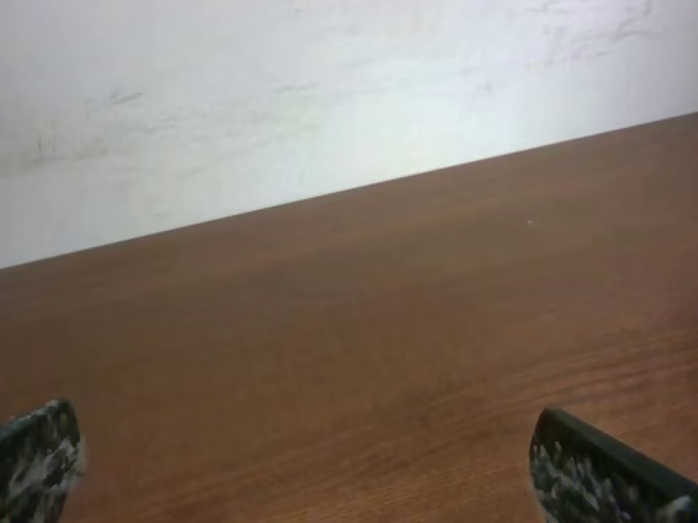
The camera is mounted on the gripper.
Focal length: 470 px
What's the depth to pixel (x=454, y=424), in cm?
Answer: It's 30.0 cm away.
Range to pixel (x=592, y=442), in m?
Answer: Approximately 0.081 m.
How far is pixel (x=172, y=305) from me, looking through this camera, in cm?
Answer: Roughly 44.8 cm.
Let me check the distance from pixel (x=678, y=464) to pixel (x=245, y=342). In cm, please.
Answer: They're about 29.4 cm apart.
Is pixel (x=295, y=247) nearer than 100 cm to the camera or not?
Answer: yes
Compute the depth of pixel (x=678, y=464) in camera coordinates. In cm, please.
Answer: I'd estimate 26.5 cm.
